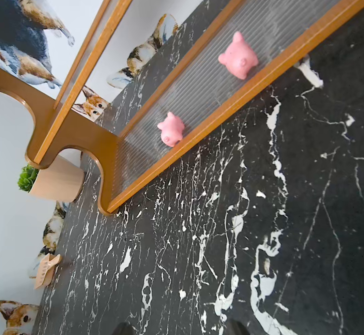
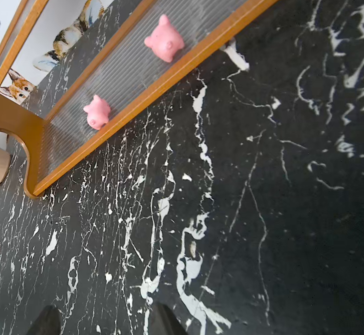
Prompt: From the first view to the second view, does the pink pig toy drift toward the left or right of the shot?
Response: left

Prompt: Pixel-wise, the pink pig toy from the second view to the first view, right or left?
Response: right

